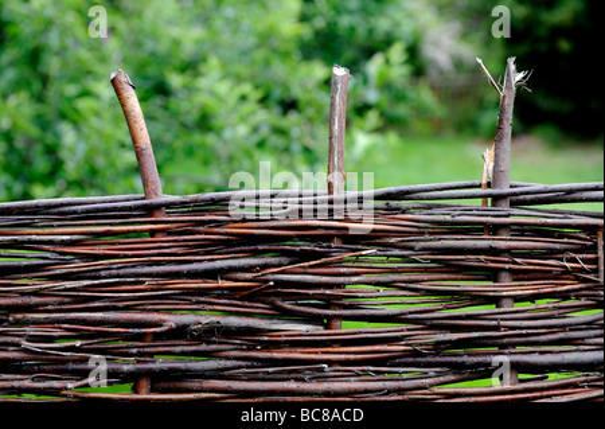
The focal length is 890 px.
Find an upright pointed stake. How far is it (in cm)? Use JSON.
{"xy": [503, 171], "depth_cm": 130.8}
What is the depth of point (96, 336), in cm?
135.0
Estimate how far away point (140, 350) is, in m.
1.344
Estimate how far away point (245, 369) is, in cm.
134.9
